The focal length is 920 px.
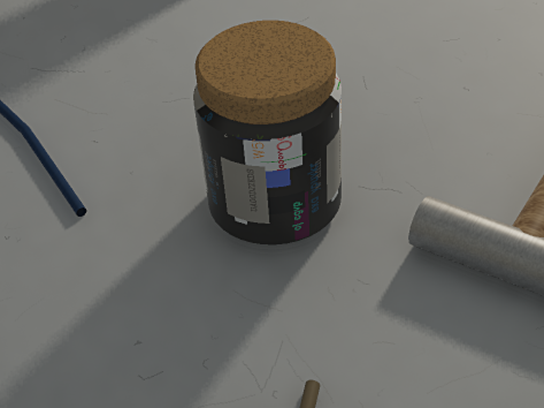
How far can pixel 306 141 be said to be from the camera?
1.437ft

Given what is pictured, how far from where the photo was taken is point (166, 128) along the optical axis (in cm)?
56.4

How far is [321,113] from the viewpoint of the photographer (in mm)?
439

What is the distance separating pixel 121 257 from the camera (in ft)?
1.601

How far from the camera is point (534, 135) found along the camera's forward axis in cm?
54.0

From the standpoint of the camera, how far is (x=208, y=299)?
464 mm

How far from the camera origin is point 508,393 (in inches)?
16.30

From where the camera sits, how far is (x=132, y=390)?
16.78 inches

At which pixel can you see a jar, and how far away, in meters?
(269,130), 0.431 meters
